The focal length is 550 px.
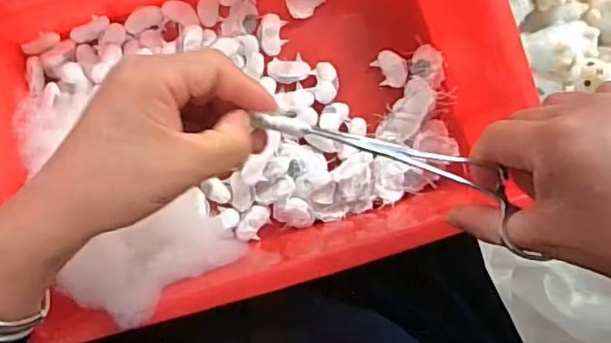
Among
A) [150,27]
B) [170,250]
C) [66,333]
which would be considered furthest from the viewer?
[150,27]

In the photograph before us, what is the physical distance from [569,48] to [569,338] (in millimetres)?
402

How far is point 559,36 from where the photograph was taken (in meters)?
0.83

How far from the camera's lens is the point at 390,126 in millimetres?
446

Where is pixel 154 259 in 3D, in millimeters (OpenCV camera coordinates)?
(-104, 60, 369)

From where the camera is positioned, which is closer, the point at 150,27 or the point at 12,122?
the point at 12,122

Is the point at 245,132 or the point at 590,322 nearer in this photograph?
the point at 245,132

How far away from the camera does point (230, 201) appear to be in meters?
0.44

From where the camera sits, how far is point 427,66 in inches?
17.85

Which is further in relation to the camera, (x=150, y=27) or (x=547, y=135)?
(x=150, y=27)

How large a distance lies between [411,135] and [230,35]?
0.17 m

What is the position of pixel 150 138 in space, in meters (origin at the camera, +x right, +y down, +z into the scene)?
(-0.074, -0.016, 0.251)

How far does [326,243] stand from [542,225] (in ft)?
0.62

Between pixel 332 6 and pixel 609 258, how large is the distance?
0.27m

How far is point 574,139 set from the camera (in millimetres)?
257

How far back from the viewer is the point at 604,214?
0.26 meters

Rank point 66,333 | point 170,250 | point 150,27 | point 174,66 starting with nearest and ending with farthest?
1. point 174,66
2. point 66,333
3. point 170,250
4. point 150,27

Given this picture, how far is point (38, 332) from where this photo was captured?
0.34 meters

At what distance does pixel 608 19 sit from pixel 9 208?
899mm

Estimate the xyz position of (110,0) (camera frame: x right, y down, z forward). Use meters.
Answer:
(-0.157, -0.137, 0.411)

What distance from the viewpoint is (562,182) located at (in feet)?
0.86

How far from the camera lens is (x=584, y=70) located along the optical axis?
830 millimetres
